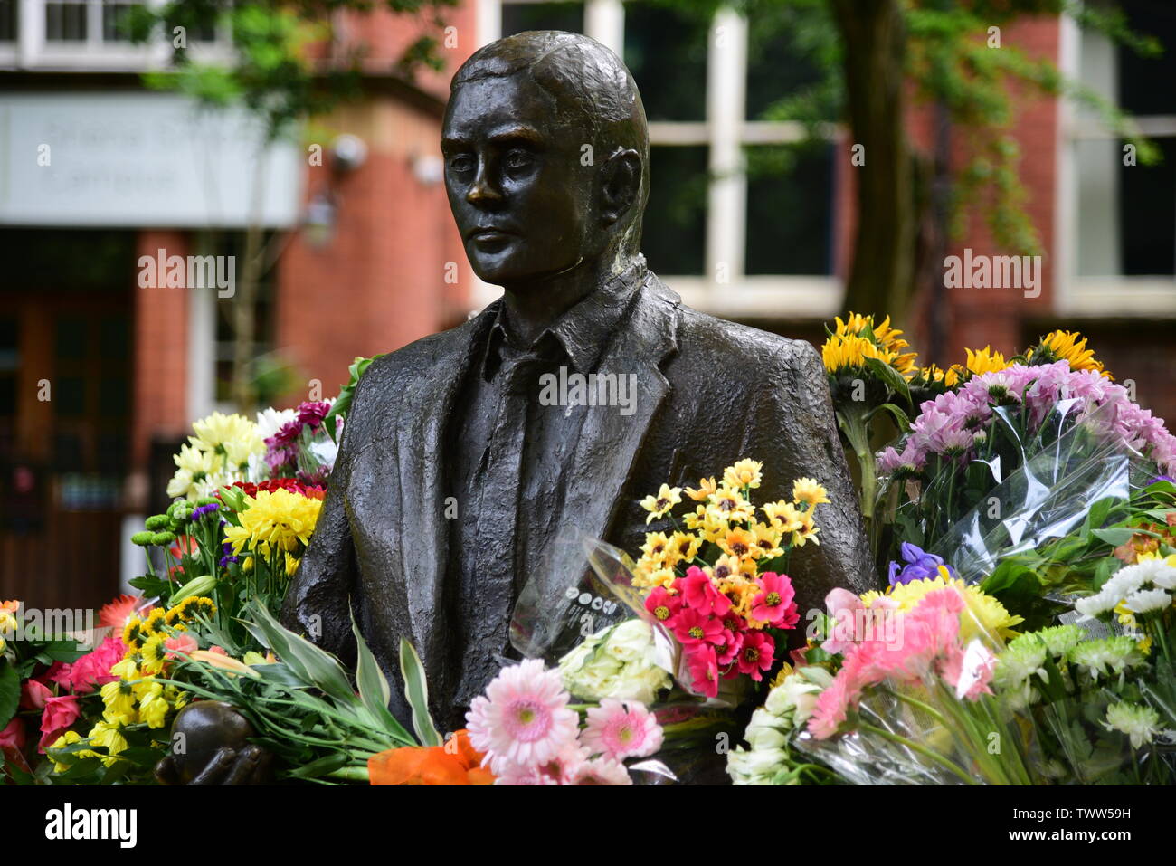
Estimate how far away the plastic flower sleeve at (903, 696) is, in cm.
220.1
